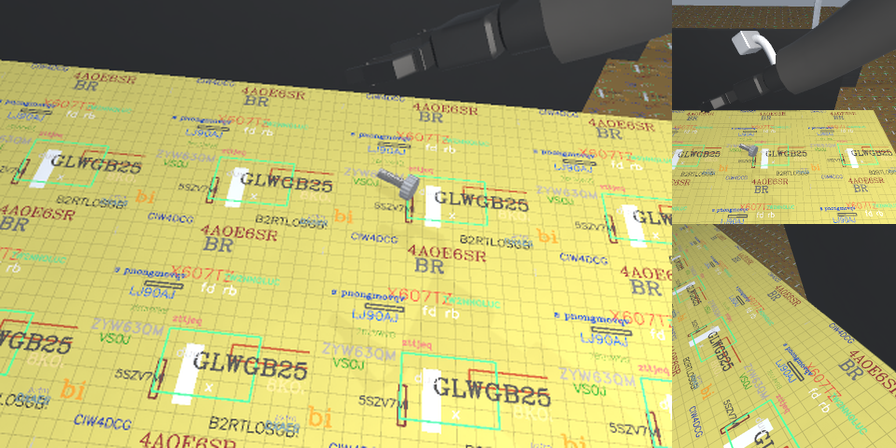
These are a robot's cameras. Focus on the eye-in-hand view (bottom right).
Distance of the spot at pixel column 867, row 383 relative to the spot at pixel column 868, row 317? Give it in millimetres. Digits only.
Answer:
828
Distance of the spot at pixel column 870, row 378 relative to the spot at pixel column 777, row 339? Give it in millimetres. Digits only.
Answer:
149
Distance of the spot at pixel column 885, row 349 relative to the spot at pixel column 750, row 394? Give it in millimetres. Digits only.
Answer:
884
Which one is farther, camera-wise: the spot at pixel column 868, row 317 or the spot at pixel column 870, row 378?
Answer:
spot at pixel column 868, row 317
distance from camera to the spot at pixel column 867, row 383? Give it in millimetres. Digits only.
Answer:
327
